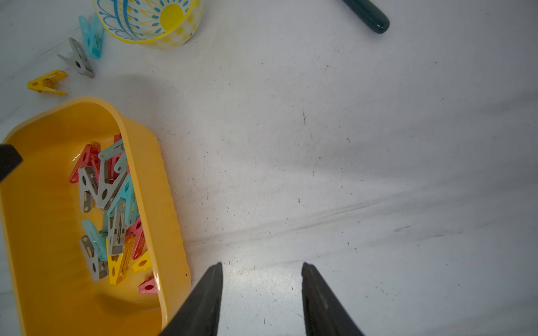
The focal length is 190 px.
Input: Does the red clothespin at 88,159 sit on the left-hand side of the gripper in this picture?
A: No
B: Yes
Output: B
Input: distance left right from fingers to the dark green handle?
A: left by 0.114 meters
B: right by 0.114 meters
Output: B
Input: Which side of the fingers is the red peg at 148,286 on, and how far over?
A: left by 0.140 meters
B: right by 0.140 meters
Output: A
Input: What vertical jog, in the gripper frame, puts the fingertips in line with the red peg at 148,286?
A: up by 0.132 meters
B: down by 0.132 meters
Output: B
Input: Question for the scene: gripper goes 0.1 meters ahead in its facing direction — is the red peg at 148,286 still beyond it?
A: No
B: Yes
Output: A
